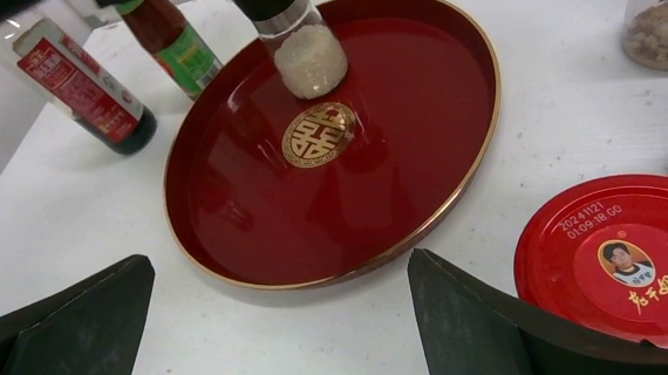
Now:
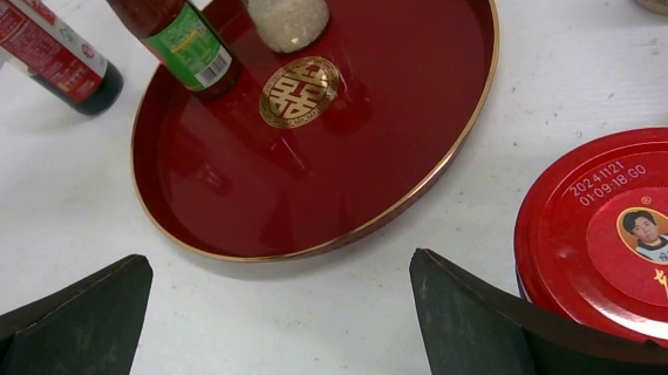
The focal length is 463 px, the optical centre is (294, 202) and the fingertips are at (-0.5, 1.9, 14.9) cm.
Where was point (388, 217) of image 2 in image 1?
[401, 249]
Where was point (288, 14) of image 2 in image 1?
[311, 65]
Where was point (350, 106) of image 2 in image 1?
[367, 146]
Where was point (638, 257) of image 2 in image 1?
[616, 281]
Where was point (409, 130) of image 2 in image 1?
[421, 170]
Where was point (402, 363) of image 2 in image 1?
out of view
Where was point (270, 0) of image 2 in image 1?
[294, 52]
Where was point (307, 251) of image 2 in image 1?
[328, 279]
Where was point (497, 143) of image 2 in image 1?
[505, 184]
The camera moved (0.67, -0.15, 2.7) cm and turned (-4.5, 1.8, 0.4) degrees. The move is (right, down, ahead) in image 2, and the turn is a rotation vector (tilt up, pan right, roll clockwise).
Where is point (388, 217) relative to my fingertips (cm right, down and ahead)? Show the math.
Same point in image 1: (401, 249)
Lens distortion: small
With the camera's turn undone = (401, 249) rotated by (4.5, -1.8, -0.4) degrees = (385, 212)
Parallax in y = 212 − 217 = -5 px, too small to triangulate
Estimated depth ≈ 27.8 cm
Right of the camera = (x − centre x) × depth / focal length = (388 − 294) × 27.8 / 463 = 5.6 cm
Down from the camera = (y − centre y) × depth / focal length = (217 − 202) × 27.8 / 463 = 0.9 cm
Offset = (right, down, depth) − fingertips = (5.6, 0.9, 27.8) − (-0.5, 1.9, 14.9) = (6.1, -1.0, 12.9) cm
Between the fingers? no
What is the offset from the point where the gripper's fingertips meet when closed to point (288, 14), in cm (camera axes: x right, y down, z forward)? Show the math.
Same point in image 1: (311, 65)
Lens distortion: small, but the shift is too small to rely on once the turn is undone
Estimated depth ≈ 35.9 cm
Right of the camera = (x − centre x) × depth / focal length = (288 − 294) × 35.9 / 463 = -0.5 cm
Down from the camera = (y − centre y) × depth / focal length = (14 − 202) × 35.9 / 463 = -14.6 cm
Offset = (right, down, depth) − fingertips = (-0.5, -14.6, 35.9) − (-0.5, 1.9, 14.9) = (0.0, -16.5, 21.0) cm
Between the fingers? no
